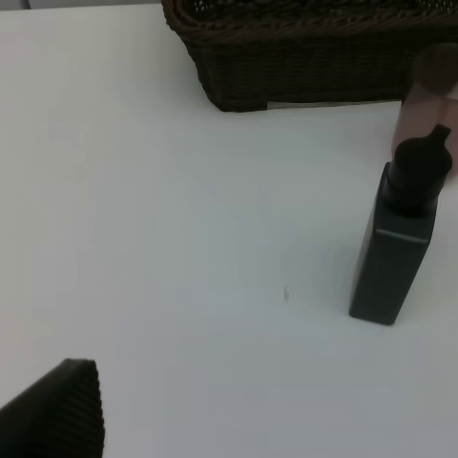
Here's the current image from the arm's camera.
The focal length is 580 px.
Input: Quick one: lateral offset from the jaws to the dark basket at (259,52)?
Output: left 1.3 centimeters
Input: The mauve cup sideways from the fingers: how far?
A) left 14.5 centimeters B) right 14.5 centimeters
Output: B
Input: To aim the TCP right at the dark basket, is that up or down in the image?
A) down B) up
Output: B
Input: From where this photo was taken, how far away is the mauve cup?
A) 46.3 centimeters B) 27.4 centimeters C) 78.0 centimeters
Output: A
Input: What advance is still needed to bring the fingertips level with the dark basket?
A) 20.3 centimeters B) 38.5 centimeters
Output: B
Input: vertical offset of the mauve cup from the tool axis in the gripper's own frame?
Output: up 0.4 centimeters
